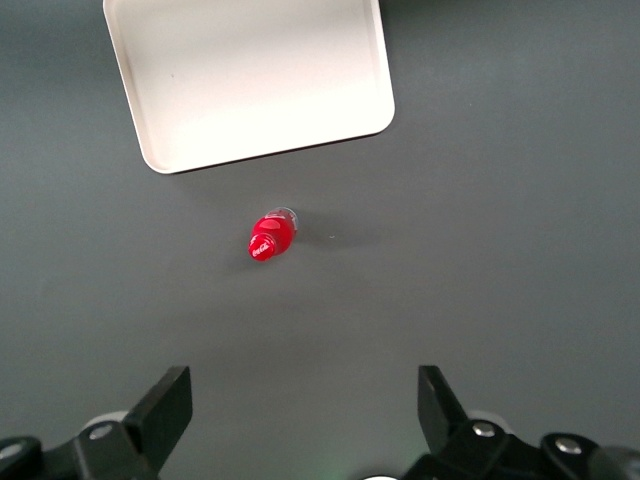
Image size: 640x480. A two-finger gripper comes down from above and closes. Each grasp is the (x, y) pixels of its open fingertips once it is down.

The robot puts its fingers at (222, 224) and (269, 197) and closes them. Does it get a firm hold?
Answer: No

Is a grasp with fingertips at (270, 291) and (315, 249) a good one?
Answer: No

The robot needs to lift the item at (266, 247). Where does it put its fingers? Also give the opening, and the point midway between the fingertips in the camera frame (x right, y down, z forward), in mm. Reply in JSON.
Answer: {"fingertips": [[247, 227], [288, 258]], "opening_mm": 60, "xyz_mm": [-66, 3, 450]}

